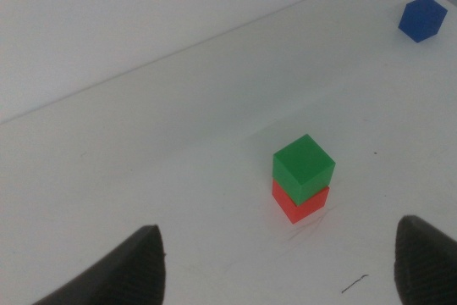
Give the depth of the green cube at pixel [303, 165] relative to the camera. ~16.2 in
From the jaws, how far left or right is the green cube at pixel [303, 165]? 1.2 in right
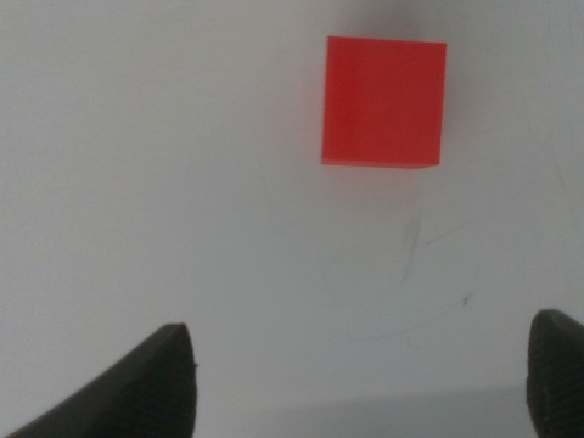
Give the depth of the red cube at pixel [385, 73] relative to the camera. ~8.5 in
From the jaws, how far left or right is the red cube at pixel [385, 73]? 0.4 in right
